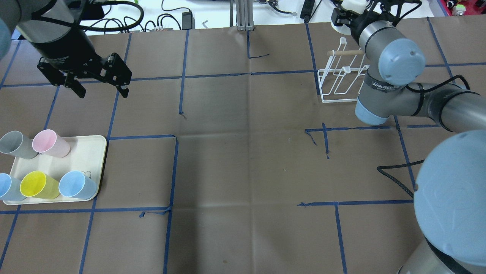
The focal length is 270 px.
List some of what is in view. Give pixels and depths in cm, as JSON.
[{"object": "pink cup", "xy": [44, 141], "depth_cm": 86.0}, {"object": "black power adapter", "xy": [188, 22], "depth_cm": 119.3}, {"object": "yellow cup", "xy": [35, 183], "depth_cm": 80.6}, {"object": "aluminium frame post", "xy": [244, 8], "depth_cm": 97.5}, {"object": "grey cup", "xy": [13, 143], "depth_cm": 86.1}]
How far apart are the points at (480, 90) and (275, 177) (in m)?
0.77
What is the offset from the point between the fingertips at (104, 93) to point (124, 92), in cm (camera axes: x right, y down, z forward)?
4.8, 0.0, -1.5
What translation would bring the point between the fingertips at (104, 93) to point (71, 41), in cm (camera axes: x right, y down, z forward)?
2.8, -5.6, -15.1
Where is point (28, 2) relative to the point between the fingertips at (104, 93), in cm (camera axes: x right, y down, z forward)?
1.9, -8.0, -22.1
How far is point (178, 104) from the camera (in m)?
0.94
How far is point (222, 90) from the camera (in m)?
0.96
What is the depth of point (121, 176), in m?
0.84
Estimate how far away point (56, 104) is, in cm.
98.2
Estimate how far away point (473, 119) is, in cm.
43.0
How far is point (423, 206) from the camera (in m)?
0.28
